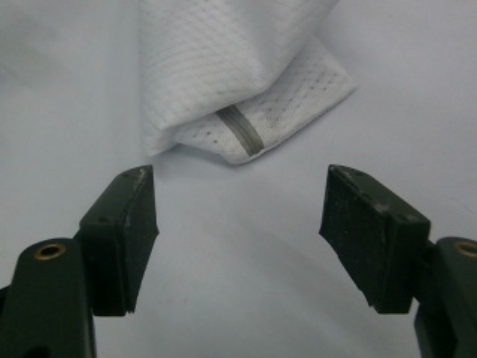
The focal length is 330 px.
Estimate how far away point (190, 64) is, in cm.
17.5
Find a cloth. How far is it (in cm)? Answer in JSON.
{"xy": [245, 78], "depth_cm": 17.1}
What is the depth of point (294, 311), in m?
0.14
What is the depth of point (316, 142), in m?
0.18
